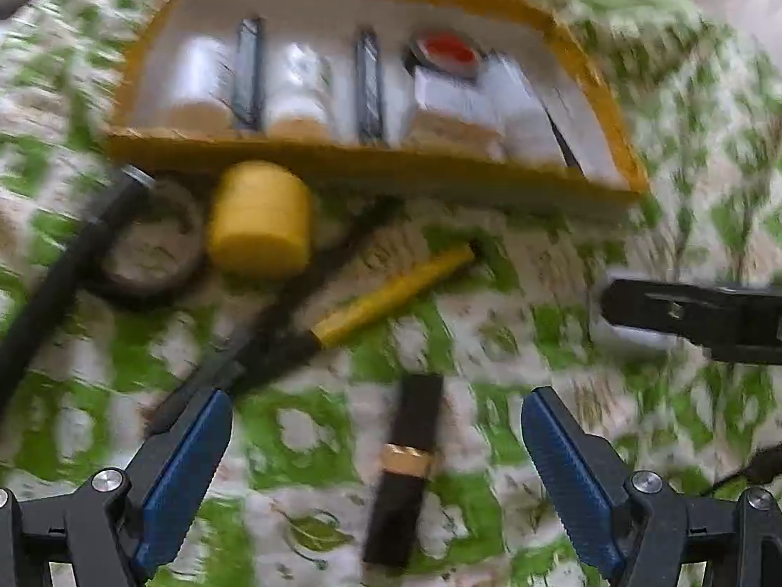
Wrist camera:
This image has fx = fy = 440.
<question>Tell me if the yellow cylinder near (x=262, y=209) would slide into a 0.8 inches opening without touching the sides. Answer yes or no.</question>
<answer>No</answer>
